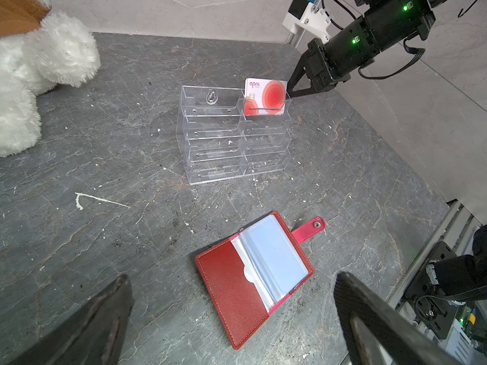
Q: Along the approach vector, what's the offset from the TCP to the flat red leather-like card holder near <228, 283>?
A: 11.5 centimeters
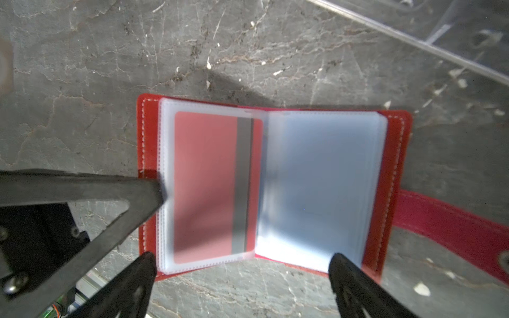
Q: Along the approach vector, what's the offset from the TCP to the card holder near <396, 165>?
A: 2.4 centimeters
